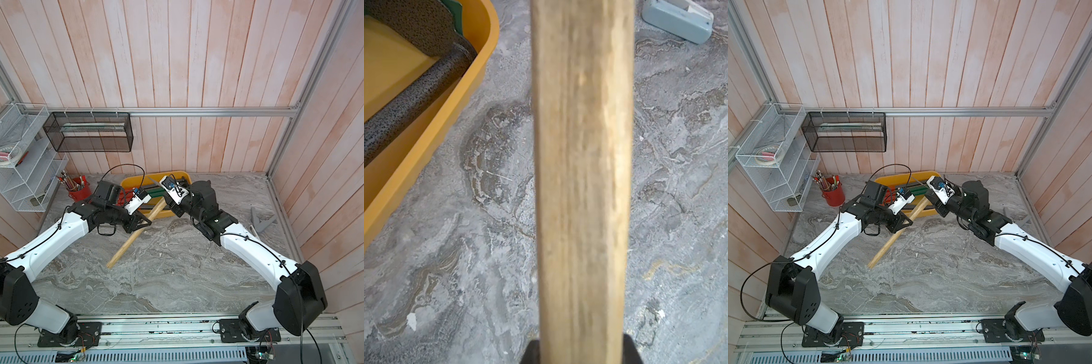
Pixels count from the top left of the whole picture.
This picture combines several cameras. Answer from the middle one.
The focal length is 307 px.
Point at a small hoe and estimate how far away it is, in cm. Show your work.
Location: (580, 133)
Edges: (534, 169), (631, 169)
Size in pixels = 631 - 534 = 97 px
Real size: about 2.0 cm
Depth = focal length * real size / size in pixels = 307 * 2.0 / 97 = 6.3 cm
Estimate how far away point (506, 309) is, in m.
0.27
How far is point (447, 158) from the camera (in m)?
0.29
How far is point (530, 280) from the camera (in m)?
0.28
